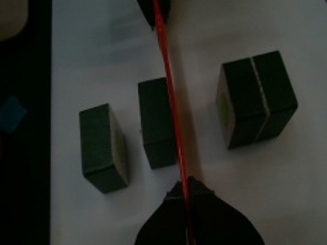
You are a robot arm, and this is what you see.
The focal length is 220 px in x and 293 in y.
grip width for the single block at x=155, y=123: 20 millimetres
straight-line distance the single block at x=155, y=123 to the double block at x=255, y=99: 67 millimetres
the double block at x=255, y=99 camera range: 143 millimetres
